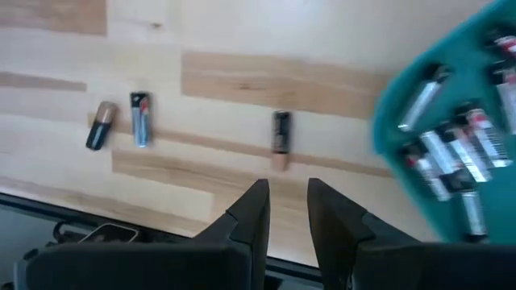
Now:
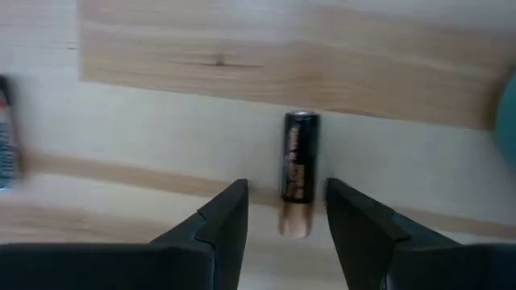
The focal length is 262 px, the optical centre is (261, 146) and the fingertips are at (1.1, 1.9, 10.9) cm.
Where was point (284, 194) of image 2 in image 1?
[273, 150]
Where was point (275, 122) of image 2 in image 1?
[269, 115]
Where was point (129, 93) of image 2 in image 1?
[203, 101]
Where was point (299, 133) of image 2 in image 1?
[281, 121]
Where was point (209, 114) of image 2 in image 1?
[240, 111]
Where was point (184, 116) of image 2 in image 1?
[228, 113]
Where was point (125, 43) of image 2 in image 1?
[202, 78]
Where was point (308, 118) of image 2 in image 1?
[284, 114]
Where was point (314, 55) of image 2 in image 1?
[289, 84]
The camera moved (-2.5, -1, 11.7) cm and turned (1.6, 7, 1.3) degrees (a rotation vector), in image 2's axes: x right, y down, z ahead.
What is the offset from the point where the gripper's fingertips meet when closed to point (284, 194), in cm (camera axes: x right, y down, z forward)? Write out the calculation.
In image 1: (273, 150)
Lens distortion: small
With the camera's turn undone = (273, 150) rotated by (-1.6, -7, -1.3) degrees = (241, 157)
Shift in x = 241 - 284 = -43 px
Pixels from centre = 241 - 261 = -20 px
Depth = (focal length * move right - pixels from centre * move ahead) / shift = (262 * (-2.5) - (-20) * 11.7) / (-43) = (-655 - (-234)) / (-43) = -421 / (-43) = 9.8 cm
Right of the camera = (x - centre x) * depth / focal length = (284 - 261) * 9.8 / 262 = 0.9 cm
Down from the camera = (y - centre y) * depth / focal length = (194 - 146) * 9.8 / 262 = 1.8 cm
From the fingertips = (right, down, depth) - fingertips = (0.9, 1.8, 9.8) - (1.1, 1.9, 10.9) = (-0.2, -0.1, -1.1) cm
Between the fingers? yes
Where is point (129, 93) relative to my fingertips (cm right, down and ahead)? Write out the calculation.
In image 1: (203, 101)
Lens distortion: small
With the camera's turn undone = (203, 101) rotated by (-1.6, -7, -1.3) degrees = (168, 109)
Shift in x = 168 - 129 = 39 px
Pixels from centre = 168 - 261 = -93 px
Depth = (focal length * move right - pixels from centre * move ahead) / shift = (262 * (-2.5) - (-93) * 11.7) / 39 = (-655 - (-1088.1)) / 39 = 433.1 / 39 = 11.1 cm
Right of the camera = (x - centre x) * depth / focal length = (129 - 261) * 11.1 / 262 = -5.6 cm
Down from the camera = (y - centre y) * depth / focal length = (93 - 146) * 11.1 / 262 = -2.2 cm
From the fingertips = (right, down, depth) - fingertips = (-5.6, -2.2, 11.1) - (1.1, 1.9, 10.9) = (-6.7, -4.1, 0.2) cm
Between the fingers? no
